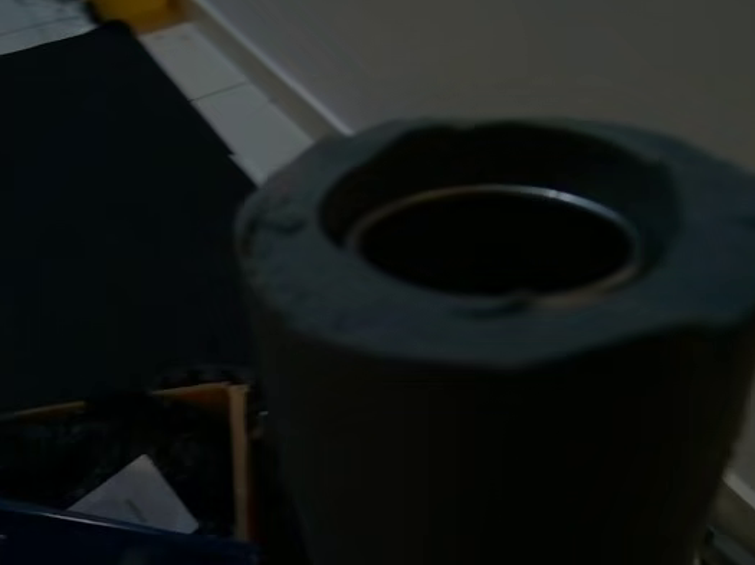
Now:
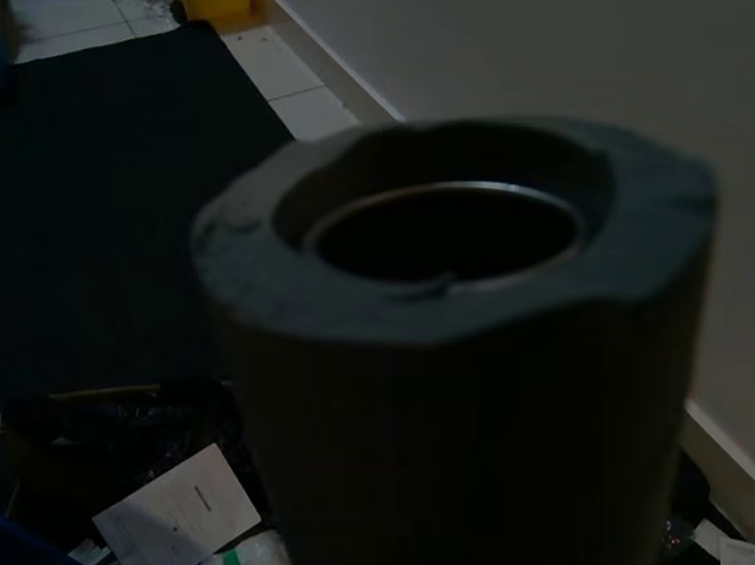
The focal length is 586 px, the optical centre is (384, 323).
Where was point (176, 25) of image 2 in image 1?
[90, 26]
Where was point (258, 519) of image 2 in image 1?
[195, 527]
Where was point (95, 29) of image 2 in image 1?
[3, 34]
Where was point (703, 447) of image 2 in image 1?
hidden
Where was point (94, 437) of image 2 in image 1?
[16, 460]
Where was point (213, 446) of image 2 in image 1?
[144, 457]
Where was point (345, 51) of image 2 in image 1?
[266, 45]
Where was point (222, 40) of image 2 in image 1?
[140, 41]
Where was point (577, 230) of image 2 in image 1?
on the gripper
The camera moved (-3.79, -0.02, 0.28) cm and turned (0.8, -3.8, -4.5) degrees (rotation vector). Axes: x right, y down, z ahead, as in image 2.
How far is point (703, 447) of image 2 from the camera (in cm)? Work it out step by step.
Match in image 1: hidden, so can't triangulate
Depth by eye ≈ 77.0 cm
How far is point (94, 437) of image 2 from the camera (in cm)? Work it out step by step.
Match in image 1: (16, 460)
Lens distortion: small
Without the rotation = (16, 460) rotated by (-0.8, 3.8, 4.5) degrees = (58, 436)
Disparity in x = 58 − 94 = -36 px
Pixels from centre = 58 − 384 = -326 px
Depth = (focal length × move right − pixels from centre × move ahead) ÷ disparity = (586 × (-3.79) − (-326) × 0.28) ÷ (-36) = (-2220.94 − (-91.28)) ÷ (-36) = -2129.66 ÷ (-36) = 59.2 cm
